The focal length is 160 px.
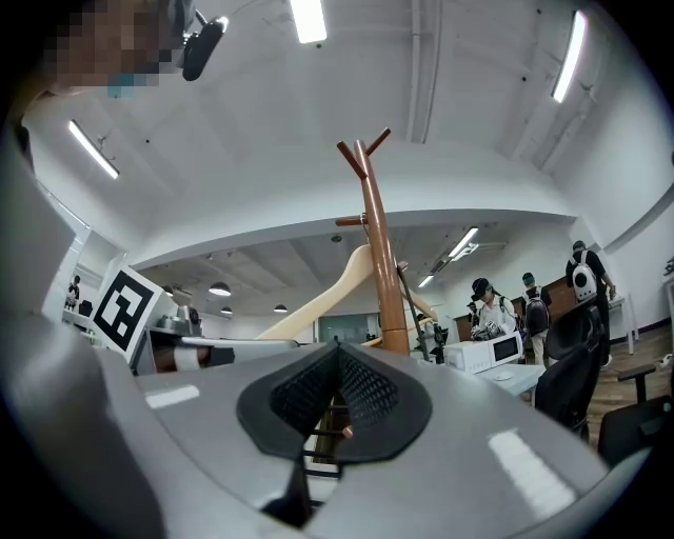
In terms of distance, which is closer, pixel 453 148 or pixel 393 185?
pixel 393 185

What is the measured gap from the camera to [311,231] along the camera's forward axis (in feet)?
4.566

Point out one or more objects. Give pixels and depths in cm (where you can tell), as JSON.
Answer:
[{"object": "hanger", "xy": [316, 301]}, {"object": "pole", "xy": [380, 283], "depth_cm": 20.8}]

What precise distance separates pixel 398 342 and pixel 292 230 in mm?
1365

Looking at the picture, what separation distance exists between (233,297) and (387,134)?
768.6 cm

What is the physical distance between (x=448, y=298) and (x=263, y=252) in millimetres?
6701

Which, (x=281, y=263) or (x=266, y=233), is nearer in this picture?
(x=266, y=233)

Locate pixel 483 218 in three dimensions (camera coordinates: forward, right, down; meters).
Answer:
(1.230, 1.424, -0.482)

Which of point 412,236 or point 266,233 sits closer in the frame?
point 266,233

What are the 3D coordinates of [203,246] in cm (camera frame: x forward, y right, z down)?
(146.1, -154.6, -22.5)

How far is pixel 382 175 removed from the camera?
1.483m

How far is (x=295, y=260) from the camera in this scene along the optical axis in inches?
180.81

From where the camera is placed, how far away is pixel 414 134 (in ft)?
5.139

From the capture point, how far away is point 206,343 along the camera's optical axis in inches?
3.43

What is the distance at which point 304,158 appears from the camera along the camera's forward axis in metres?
1.758

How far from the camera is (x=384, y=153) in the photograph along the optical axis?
164.5 centimetres

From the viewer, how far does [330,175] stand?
1.567 meters

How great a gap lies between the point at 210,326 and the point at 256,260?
4287 mm
